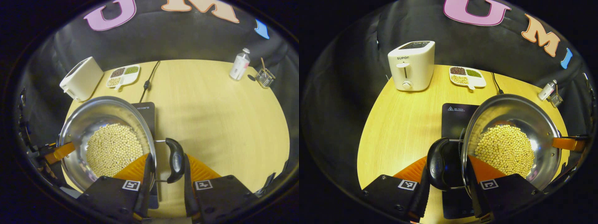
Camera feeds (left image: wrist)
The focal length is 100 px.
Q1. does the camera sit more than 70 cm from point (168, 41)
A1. no

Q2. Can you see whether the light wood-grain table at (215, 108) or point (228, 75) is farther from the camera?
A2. point (228, 75)

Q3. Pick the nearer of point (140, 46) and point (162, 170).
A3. point (162, 170)

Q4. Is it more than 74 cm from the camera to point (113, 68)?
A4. no

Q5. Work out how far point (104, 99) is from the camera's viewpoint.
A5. 19.9 cm

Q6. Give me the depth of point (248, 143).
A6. 18.8 cm

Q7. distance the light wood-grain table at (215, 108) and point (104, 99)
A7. 32.6 cm

